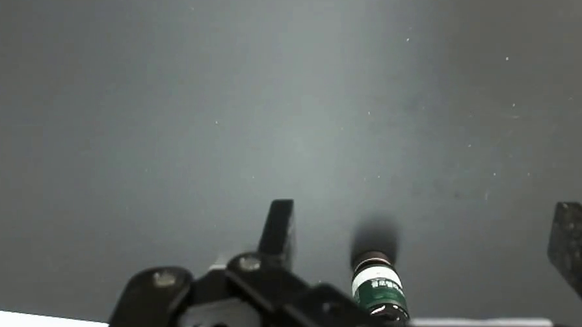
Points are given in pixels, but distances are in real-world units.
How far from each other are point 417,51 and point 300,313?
0.49 metres

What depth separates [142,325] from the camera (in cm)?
9.5

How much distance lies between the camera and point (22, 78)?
0.56 meters

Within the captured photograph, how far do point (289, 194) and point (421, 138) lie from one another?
0.599 ft

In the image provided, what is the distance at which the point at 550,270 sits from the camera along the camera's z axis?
66.6cm

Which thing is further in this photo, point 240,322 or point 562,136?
point 562,136

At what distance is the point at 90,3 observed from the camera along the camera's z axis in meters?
0.52

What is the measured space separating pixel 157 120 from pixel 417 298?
438 millimetres

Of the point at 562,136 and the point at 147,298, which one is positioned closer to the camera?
the point at 147,298

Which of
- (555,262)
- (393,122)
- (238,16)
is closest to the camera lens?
(555,262)

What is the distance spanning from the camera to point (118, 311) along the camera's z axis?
0.329 ft

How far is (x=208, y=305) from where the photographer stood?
0.11 m

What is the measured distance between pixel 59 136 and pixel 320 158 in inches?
12.15

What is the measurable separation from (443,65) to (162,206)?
15.31 inches

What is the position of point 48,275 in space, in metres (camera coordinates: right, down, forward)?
(-0.324, 0.151, 0.677)

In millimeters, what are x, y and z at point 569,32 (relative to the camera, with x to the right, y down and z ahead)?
(321, -152, 522)

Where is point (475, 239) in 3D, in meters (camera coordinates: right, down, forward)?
(0.256, 0.106, 0.643)

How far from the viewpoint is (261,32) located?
0.53 meters

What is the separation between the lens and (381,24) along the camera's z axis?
1.721 feet

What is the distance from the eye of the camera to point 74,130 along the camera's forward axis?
1.923ft

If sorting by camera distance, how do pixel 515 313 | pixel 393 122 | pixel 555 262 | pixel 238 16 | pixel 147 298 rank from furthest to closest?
1. pixel 515 313
2. pixel 393 122
3. pixel 238 16
4. pixel 555 262
5. pixel 147 298

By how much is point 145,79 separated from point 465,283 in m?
0.51

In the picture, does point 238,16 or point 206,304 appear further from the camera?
point 238,16
